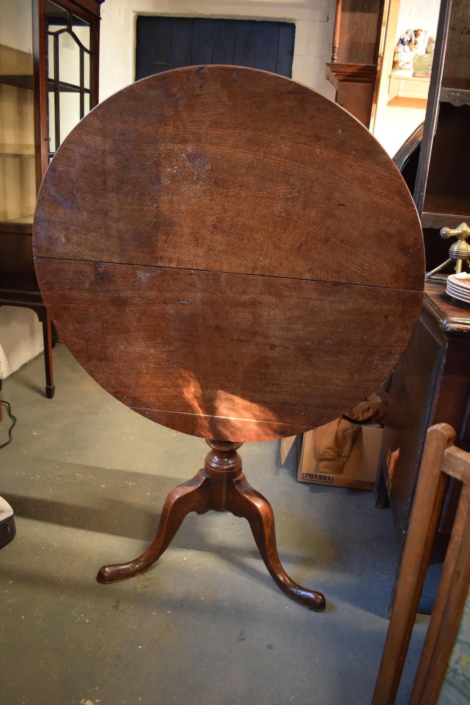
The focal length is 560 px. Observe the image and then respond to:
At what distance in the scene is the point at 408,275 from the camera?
1.12 metres

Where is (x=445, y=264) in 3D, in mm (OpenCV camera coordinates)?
(599, -251, 1596)

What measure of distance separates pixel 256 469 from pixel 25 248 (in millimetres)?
1445

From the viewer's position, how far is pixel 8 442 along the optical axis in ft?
7.26

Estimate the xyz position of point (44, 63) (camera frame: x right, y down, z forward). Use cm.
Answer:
(-82, -125, 241)

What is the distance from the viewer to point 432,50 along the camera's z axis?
302 centimetres

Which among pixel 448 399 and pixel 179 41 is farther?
pixel 179 41

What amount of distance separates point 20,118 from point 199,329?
69.1 inches

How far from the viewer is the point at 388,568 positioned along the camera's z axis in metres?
1.67

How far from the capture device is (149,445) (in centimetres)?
228

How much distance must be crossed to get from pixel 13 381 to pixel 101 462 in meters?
0.94

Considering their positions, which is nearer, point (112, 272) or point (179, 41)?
point (112, 272)

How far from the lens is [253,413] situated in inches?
50.9

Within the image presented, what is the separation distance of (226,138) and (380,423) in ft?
4.31

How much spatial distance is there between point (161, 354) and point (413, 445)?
2.21 ft

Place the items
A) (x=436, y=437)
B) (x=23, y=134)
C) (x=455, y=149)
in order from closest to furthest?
(x=436, y=437) < (x=455, y=149) < (x=23, y=134)

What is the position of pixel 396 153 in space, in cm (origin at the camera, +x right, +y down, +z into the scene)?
(67, -82, 230)

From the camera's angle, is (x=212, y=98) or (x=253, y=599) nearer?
(x=212, y=98)

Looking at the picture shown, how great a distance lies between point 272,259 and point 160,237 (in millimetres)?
242

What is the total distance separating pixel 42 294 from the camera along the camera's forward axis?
1253mm

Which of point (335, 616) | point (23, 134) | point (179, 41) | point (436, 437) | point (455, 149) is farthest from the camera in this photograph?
point (179, 41)

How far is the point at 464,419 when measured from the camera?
1.26 meters

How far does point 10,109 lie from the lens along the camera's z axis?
240cm
